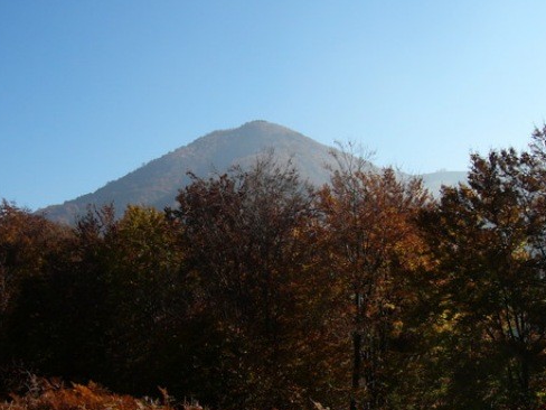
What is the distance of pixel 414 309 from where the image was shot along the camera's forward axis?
785 inches

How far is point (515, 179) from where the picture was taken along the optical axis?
19.8 m

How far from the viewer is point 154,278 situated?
22915 millimetres

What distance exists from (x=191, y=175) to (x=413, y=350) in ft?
36.8

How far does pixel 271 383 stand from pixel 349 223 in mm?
8062

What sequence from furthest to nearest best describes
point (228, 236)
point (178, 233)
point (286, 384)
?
point (178, 233), point (228, 236), point (286, 384)

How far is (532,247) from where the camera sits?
19297mm

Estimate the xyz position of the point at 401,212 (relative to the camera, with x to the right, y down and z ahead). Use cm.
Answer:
(522, 30, 2276)

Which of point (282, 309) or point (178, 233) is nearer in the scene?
point (282, 309)

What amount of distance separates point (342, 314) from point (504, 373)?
18.5ft

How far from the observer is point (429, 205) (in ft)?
74.6

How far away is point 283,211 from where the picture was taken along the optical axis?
751 inches

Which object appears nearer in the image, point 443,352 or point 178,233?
point 443,352

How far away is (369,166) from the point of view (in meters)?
26.0

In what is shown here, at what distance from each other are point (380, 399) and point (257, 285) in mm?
7428

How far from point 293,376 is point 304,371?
0.58 m

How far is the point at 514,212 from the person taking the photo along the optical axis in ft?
63.8

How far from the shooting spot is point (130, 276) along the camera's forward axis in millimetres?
23161

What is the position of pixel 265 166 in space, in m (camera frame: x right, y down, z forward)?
(-0.28, -1.44, 20.49)

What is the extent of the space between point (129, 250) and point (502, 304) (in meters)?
15.0

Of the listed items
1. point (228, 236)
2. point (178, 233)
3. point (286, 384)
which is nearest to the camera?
point (286, 384)

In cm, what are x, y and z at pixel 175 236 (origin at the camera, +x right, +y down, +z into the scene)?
(-437, 143, 2418)

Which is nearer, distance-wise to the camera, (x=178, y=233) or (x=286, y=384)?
(x=286, y=384)
